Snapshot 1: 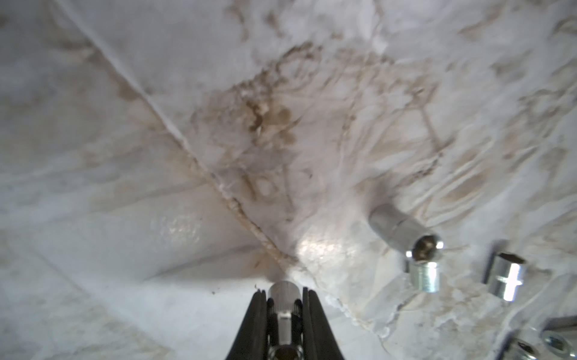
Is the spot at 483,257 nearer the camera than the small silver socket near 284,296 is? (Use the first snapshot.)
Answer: No.
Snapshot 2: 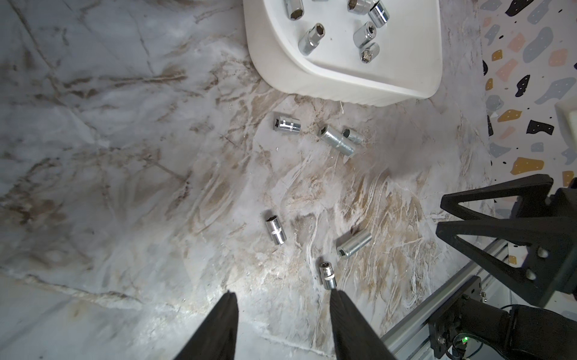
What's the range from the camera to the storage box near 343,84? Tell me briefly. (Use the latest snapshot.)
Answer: Approximately 0.175 m.
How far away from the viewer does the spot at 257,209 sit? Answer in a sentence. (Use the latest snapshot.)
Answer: Its depth is about 0.198 m.
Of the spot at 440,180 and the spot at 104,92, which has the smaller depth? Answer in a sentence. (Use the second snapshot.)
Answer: The spot at 104,92 is closest.
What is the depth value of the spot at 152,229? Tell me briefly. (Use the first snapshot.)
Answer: 0.093 m.
